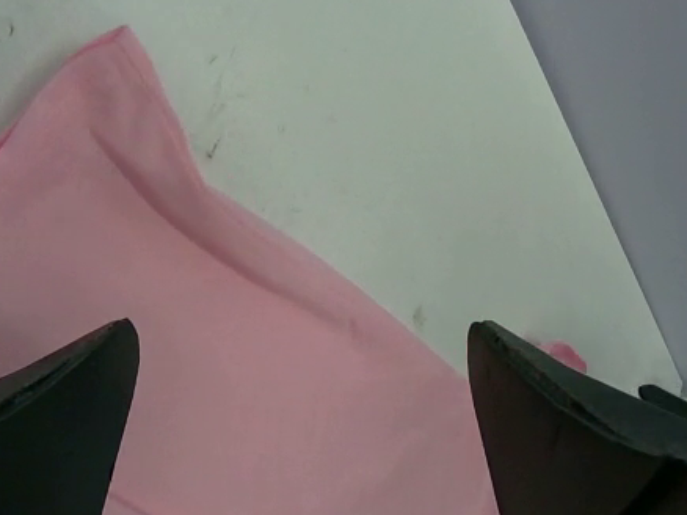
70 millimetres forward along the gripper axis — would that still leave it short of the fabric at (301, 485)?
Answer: no
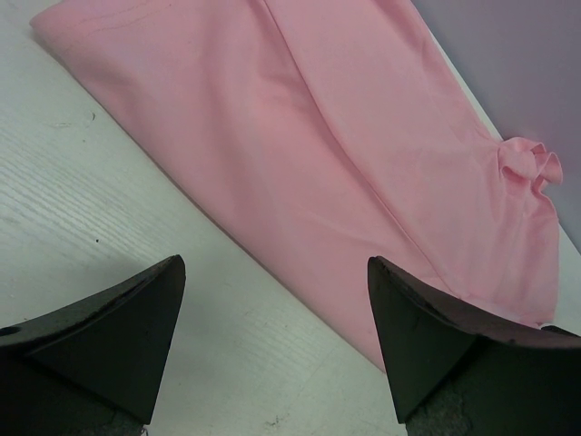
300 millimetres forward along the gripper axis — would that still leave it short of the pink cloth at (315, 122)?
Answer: no
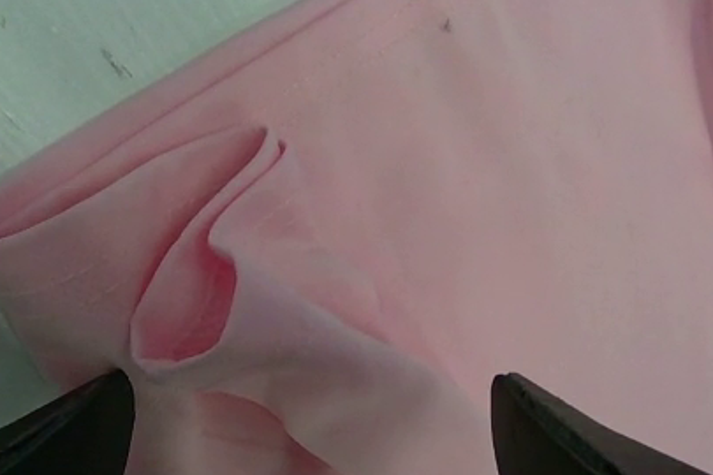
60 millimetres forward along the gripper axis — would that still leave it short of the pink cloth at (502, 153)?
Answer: yes
